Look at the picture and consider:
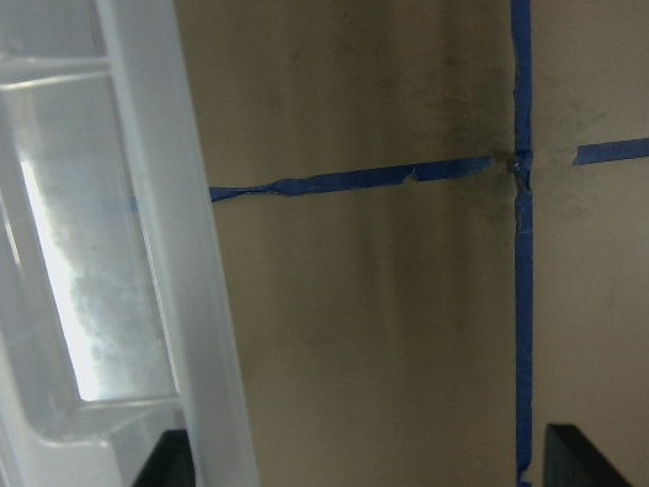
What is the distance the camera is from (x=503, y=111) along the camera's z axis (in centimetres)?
29.6

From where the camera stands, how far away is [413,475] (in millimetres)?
361

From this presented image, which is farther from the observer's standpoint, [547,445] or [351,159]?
[351,159]

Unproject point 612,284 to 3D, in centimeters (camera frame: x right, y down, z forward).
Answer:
(16.5, 2.3, 32.5)

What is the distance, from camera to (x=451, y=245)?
12.47 inches

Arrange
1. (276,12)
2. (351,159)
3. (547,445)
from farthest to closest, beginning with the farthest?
1. (351,159)
2. (276,12)
3. (547,445)

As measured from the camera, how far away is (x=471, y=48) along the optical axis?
0.286 metres

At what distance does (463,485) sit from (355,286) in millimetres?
152

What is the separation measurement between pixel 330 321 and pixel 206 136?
0.124 meters

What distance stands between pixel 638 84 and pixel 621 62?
0.015 m

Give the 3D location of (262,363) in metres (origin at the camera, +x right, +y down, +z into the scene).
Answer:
(-0.036, 0.070, 0.335)

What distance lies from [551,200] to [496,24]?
0.323 ft

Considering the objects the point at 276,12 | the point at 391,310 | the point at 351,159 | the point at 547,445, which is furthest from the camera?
the point at 391,310

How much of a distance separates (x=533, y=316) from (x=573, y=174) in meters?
0.084

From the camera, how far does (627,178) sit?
30.7 cm

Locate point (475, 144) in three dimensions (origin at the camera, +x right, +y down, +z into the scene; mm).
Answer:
(80, -52, 300)

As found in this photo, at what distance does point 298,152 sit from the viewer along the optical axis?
300 millimetres

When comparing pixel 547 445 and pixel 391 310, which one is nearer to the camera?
pixel 547 445

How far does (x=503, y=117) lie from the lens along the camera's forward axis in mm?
296

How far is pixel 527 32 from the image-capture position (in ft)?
0.932

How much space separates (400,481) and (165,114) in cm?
30.2

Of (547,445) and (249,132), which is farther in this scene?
(249,132)

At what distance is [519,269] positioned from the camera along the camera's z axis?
321 mm
